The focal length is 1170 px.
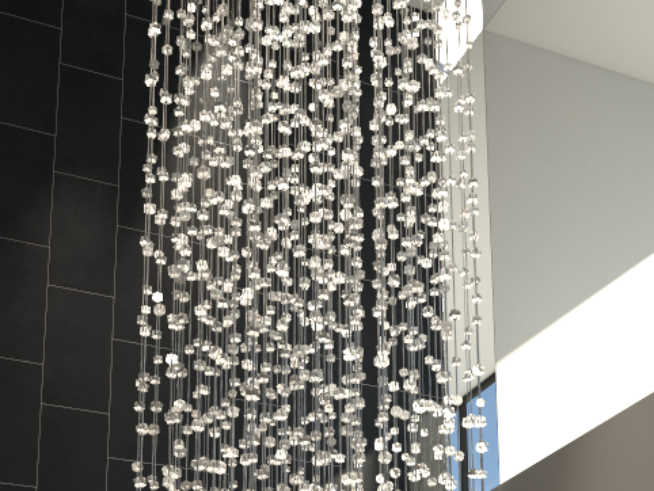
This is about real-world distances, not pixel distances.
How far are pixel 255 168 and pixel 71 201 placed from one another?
1.77m

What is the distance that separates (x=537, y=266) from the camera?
6.53m

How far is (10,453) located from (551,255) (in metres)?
3.16

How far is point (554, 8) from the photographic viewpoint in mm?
7014

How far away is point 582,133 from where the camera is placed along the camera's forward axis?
280 inches

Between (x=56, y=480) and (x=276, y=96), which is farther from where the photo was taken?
(x=276, y=96)

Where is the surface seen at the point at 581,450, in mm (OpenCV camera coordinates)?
(1134, 878, 5204)

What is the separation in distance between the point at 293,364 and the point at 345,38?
1.33m

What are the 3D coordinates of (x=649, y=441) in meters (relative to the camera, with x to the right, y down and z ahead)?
(1.32, 0.77, 4.78)

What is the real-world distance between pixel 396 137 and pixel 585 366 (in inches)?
60.6

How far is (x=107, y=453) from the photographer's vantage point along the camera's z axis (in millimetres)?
5058

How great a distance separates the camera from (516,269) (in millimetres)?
6461

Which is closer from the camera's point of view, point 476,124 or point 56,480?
point 56,480

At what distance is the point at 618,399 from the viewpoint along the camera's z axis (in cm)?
634

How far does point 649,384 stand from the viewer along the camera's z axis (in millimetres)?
6473

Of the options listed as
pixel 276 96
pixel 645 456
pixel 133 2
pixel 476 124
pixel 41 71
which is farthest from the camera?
pixel 476 124

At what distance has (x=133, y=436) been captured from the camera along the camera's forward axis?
5146mm

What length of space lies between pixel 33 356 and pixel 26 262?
0.44 m

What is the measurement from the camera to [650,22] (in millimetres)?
7101

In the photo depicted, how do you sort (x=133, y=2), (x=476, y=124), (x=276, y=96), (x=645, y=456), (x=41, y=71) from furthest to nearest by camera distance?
(x=476, y=124), (x=133, y=2), (x=41, y=71), (x=276, y=96), (x=645, y=456)

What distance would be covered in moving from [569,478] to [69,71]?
2956mm

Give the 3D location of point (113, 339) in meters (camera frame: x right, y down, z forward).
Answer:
(-0.95, 0.41, 5.34)

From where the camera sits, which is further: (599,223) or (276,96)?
(599,223)
